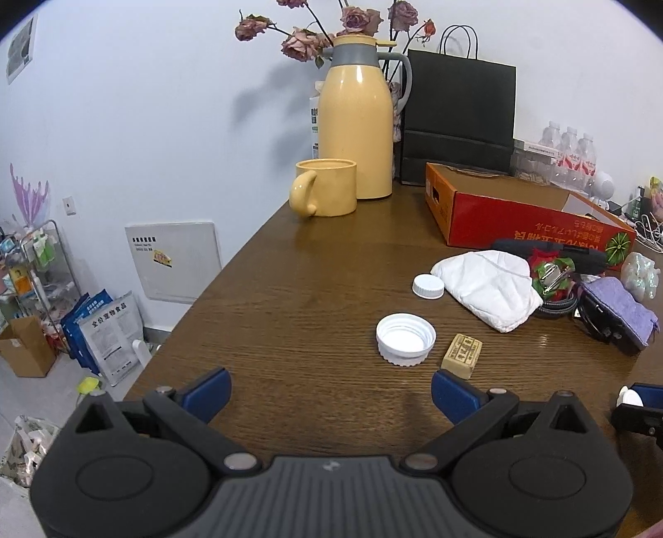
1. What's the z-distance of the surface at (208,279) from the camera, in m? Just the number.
1.042
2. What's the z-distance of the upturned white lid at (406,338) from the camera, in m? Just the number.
0.206
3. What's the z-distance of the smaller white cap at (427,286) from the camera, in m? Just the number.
0.272
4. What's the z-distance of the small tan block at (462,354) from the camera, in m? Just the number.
0.196
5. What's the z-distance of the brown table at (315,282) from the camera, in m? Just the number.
0.301
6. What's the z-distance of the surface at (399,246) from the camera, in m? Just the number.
0.370
